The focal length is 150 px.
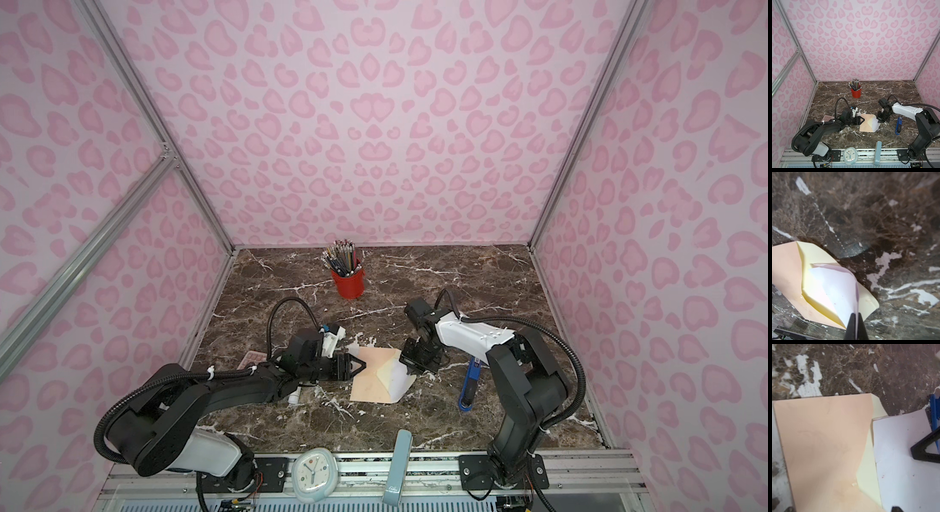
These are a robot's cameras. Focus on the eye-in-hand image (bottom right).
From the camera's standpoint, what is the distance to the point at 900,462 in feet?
0.659

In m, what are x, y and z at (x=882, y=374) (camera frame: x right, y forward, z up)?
(0.036, 0.217, 0.070)

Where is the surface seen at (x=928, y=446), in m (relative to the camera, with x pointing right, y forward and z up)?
(0.089, 0.201, -0.022)

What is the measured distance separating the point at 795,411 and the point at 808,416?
1.1 centimetres

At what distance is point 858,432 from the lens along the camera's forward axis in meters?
0.166

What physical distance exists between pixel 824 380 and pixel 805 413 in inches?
1.47

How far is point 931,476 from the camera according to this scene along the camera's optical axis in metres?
0.196

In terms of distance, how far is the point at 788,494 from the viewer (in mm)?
107

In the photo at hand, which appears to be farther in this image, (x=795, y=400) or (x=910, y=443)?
(x=910, y=443)

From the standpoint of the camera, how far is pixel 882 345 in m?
0.223

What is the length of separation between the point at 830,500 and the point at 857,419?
8.0 centimetres

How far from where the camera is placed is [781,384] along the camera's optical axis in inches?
4.35

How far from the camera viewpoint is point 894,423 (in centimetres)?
21.2

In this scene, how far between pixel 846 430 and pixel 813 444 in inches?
1.57

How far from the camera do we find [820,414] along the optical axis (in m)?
0.133

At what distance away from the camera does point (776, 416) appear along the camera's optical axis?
0.106m

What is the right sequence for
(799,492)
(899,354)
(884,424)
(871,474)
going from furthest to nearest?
1. (899,354)
2. (884,424)
3. (871,474)
4. (799,492)

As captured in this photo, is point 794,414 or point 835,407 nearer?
point 794,414

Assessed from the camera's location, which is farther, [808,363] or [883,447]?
[883,447]

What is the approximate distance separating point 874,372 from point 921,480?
0.140m

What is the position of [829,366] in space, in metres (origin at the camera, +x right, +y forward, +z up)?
(-0.026, 0.147, 0.056)

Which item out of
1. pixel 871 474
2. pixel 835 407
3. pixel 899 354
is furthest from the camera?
pixel 899 354

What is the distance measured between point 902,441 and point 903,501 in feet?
0.228
